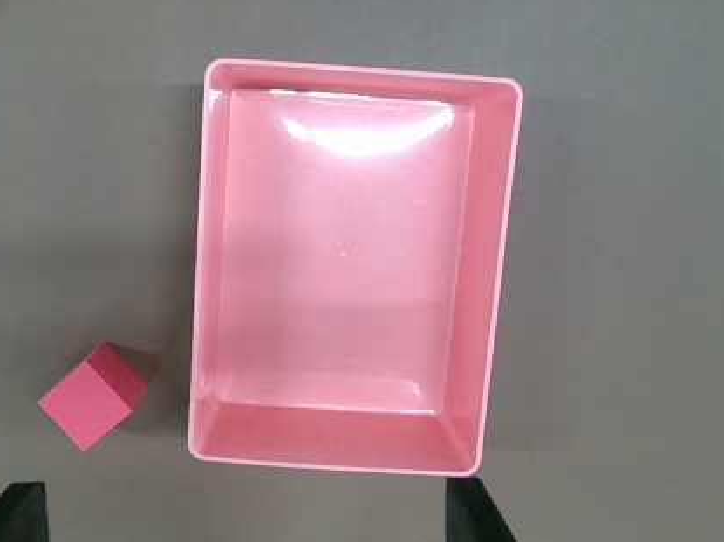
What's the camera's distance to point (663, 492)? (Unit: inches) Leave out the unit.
27.6
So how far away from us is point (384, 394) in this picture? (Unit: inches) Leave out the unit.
25.8
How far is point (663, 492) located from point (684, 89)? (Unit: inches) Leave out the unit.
15.2
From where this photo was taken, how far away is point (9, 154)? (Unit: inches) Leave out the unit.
22.8
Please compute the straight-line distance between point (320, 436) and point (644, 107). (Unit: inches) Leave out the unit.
16.3
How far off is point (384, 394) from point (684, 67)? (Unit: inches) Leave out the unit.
15.8
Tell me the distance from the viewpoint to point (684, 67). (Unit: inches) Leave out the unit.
24.5
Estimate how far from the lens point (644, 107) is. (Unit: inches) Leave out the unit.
24.6
